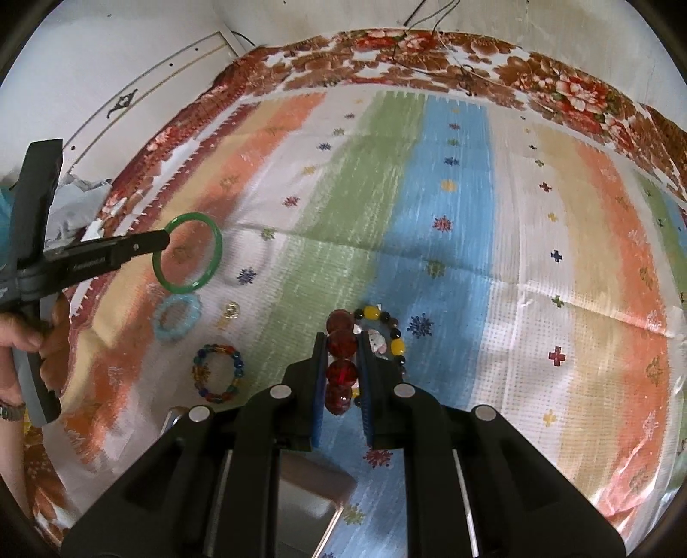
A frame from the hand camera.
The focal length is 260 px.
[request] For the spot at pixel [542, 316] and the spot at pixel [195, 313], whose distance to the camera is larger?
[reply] The spot at pixel [195, 313].
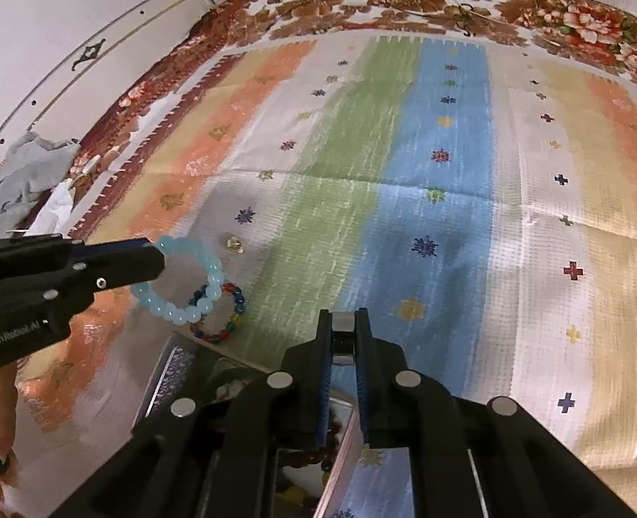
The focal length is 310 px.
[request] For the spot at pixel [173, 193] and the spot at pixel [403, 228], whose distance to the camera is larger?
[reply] The spot at pixel [173, 193].
